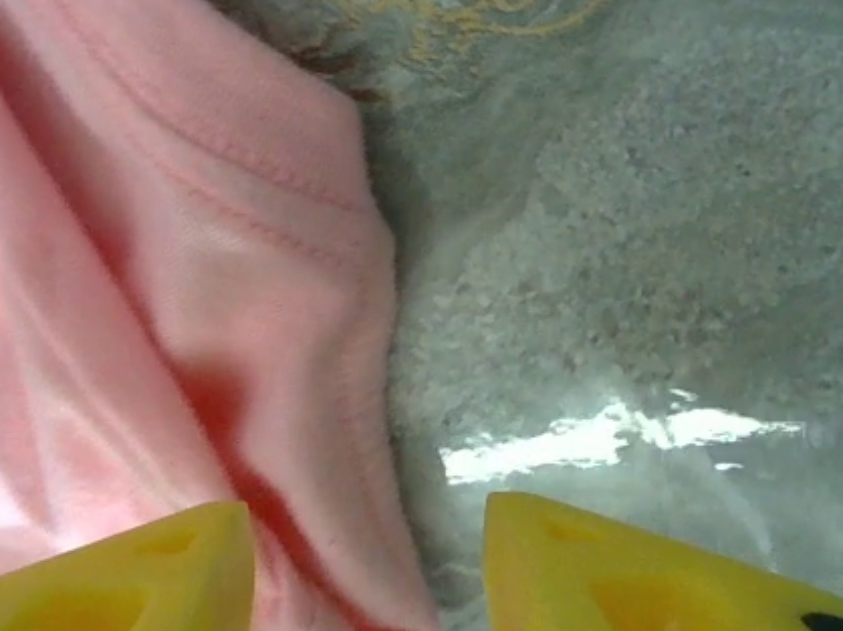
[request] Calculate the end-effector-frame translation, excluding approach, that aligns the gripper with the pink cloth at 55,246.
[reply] 4.7 cm left and 1.9 cm up
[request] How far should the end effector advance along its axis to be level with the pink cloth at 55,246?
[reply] About 3.9 cm
